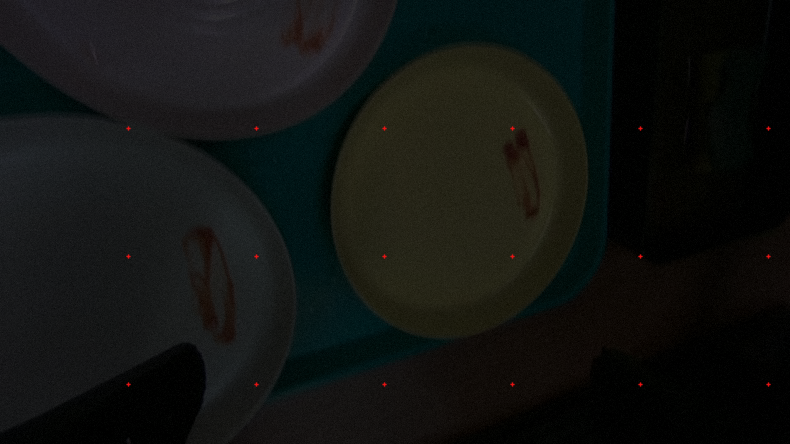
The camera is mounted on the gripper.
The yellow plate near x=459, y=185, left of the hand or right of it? Right
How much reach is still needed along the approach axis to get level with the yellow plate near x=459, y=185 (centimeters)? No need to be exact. 18cm
